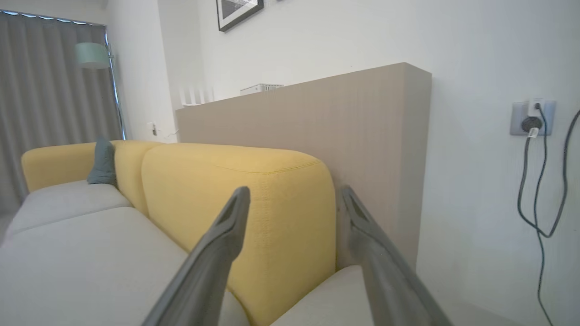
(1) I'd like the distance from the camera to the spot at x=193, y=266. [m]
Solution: 0.065 metres
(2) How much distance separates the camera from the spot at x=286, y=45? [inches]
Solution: 44.6 inches
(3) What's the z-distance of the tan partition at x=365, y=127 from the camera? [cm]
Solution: 62.8 centimetres
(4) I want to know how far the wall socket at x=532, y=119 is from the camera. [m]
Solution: 0.561 metres
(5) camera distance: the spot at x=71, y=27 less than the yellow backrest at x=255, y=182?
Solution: No
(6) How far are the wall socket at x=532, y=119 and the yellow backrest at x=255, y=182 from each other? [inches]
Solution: 29.2 inches
